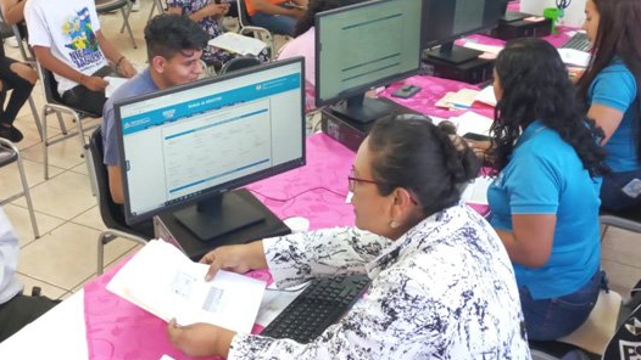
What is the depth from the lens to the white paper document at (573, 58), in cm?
346.5
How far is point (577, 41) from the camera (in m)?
3.73
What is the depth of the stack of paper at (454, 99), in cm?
296.7
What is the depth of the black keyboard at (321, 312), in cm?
162.7
